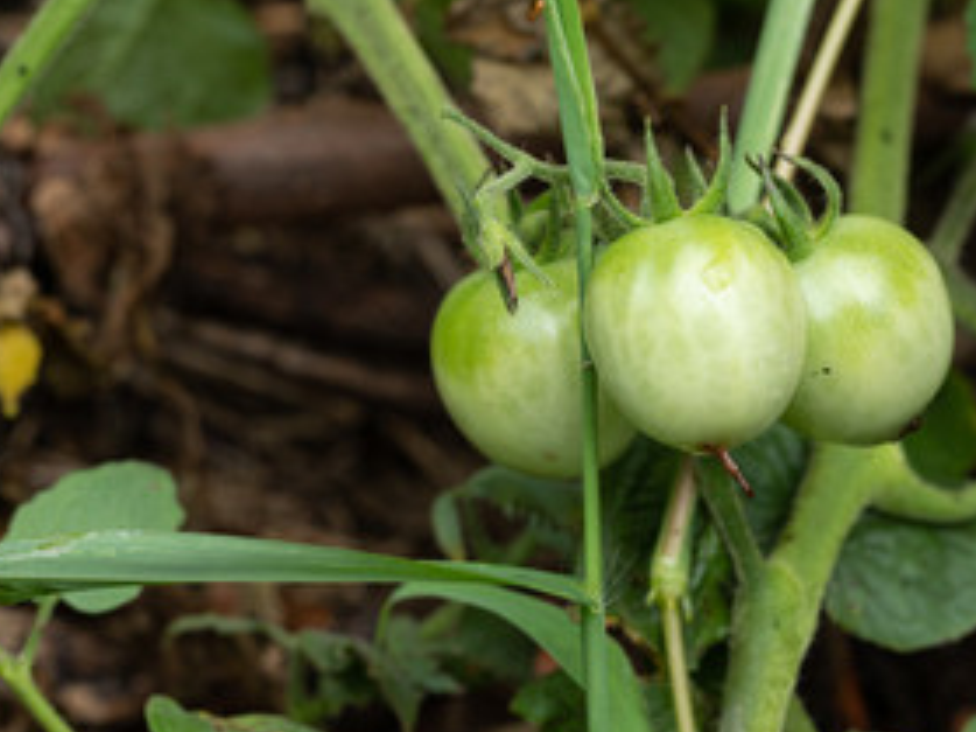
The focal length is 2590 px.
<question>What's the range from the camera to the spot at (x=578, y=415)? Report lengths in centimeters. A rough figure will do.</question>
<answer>The camera is 57 cm from the spot at (x=578, y=415).</answer>
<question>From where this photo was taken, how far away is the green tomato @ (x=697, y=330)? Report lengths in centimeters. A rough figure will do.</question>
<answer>Its depth is about 52 cm.</answer>
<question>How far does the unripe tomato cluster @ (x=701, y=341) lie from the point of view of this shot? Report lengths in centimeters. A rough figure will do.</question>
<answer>52 cm.</answer>
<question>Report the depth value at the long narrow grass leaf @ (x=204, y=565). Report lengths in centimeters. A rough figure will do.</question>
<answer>It's about 52 cm away.</answer>
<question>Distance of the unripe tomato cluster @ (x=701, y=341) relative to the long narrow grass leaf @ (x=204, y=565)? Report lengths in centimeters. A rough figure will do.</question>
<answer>Close to 11 cm.</answer>
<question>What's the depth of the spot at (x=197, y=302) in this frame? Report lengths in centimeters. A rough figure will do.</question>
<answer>I'd say 94 cm.</answer>
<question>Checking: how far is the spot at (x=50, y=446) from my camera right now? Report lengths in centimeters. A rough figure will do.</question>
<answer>Estimated at 87 cm.</answer>
